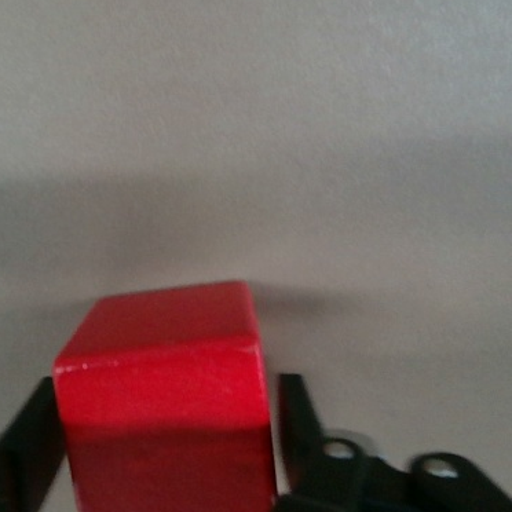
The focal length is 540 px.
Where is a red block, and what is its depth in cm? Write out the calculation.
Pixel: (158, 376)
Edges: (63, 423), (266, 399)
Size in the image = √((266 - 63)² + (423 - 399)²) = 204 px
Actual size ≈ 4.7 cm
Distance from the camera = focal length · actual size / size in the image = 540 · 4.7 / 204 = 12.4 cm
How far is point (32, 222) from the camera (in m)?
0.159
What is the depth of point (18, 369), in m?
0.166
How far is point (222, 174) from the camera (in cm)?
15.7
